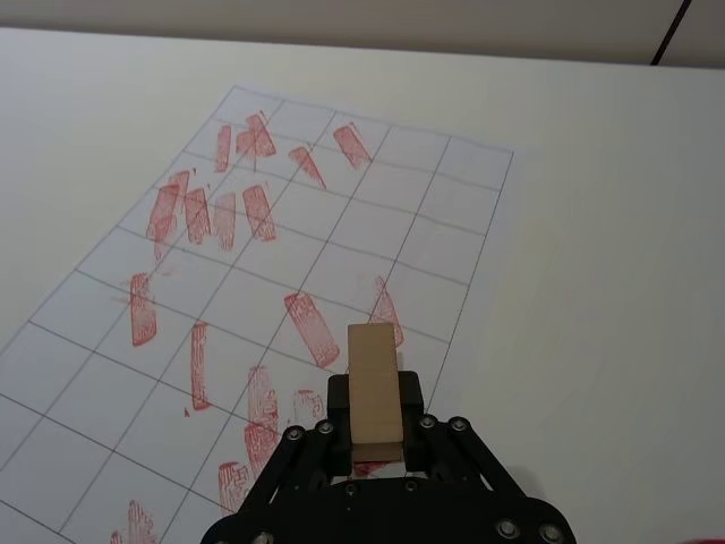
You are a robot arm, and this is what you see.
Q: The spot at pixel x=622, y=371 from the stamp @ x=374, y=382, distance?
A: Around 134 millimeters
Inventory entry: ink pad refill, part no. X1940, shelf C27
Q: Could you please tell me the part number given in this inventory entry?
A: The part number given in the entry is X1940.
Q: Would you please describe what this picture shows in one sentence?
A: A black gripper holds a light brown block over a white sheet with a printed grid and many reddish rectangular marks, lying on a white surface.
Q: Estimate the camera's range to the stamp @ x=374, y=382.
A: Around 159 millimeters
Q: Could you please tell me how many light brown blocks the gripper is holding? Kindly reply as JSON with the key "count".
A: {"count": 1}
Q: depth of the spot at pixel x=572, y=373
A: Around 216 millimeters
